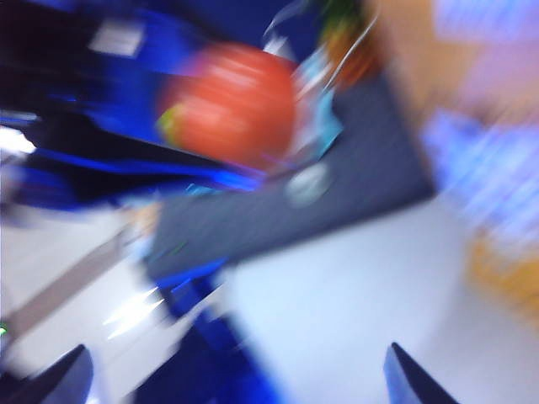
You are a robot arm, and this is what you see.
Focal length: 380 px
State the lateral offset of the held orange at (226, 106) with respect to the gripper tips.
My estimate is 15 mm left.
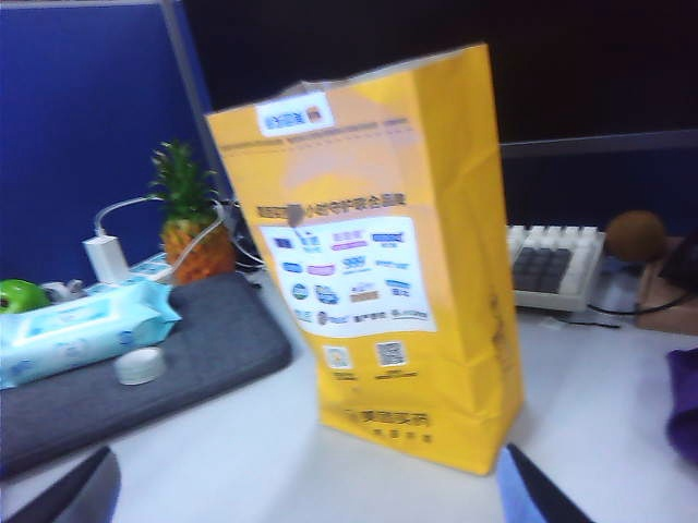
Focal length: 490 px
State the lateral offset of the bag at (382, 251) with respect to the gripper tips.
My estimate is 22 mm right.
